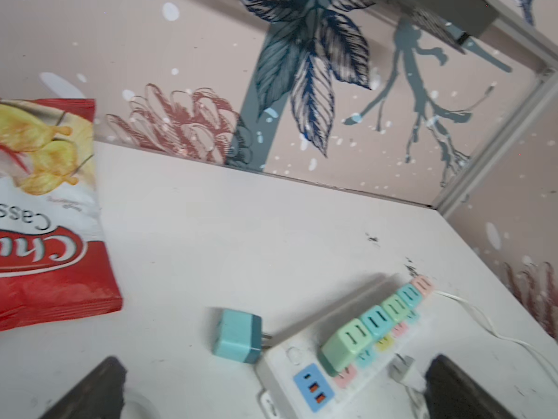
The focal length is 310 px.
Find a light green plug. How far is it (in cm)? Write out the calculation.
Pixel: (351, 338)
Opposite edges: (327, 363), (364, 326)
Span in the image = sqrt((364 - 327)^2 + (363 - 326)^2) = 52 px
Actual span: about 5.1 cm
Depth = focal length * actual span / span in the image = 310 * 5.1 / 52 = 30.4 cm
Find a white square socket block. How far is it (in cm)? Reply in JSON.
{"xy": [292, 355], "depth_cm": 32.1}
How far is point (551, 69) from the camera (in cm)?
70.2
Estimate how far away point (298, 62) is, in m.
0.571
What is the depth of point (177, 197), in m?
0.478
